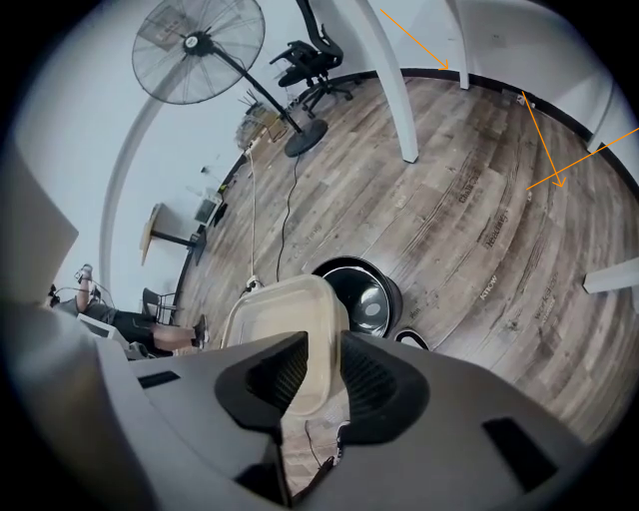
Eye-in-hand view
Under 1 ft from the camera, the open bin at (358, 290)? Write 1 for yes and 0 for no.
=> 0
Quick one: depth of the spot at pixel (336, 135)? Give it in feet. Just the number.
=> 3.0
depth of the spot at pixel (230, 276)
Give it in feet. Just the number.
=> 3.8
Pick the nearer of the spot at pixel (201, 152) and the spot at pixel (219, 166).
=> spot at pixel (201, 152)
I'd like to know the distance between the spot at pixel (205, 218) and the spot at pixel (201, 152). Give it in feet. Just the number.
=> 2.9
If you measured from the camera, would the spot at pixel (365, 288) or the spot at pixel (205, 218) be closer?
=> spot at pixel (365, 288)
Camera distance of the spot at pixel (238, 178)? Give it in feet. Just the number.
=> 5.7
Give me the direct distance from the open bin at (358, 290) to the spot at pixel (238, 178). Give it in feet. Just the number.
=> 6.8
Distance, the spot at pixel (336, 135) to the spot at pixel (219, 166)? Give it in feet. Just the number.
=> 5.8
